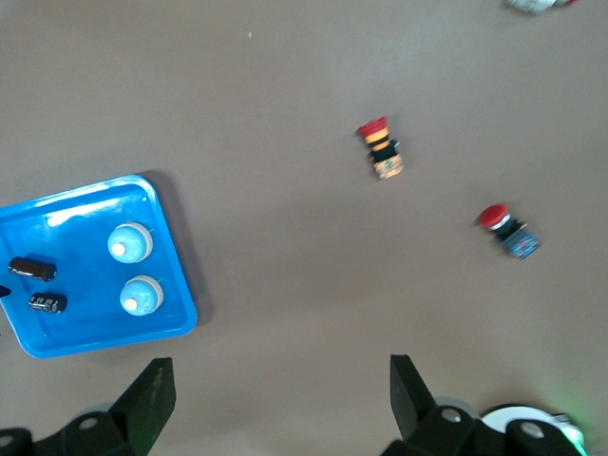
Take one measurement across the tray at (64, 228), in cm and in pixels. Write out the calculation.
Actual size: about 26.2 cm
Edge pixels: (69, 191), (108, 347)
Size in the image = sqrt((108 - 69)^2 + (347 - 191)^2) = 161 px
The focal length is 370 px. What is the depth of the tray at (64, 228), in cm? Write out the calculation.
Distance from the camera = focal length * actual size / size in the image = 370 * 26.2 / 161 = 60.2 cm
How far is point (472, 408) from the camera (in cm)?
59.9
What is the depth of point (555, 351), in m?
0.560
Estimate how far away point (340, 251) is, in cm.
55.5
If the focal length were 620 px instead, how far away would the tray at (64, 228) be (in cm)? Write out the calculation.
Distance from the camera = focal length * actual size / size in the image = 620 * 26.2 / 161 = 100.9 cm
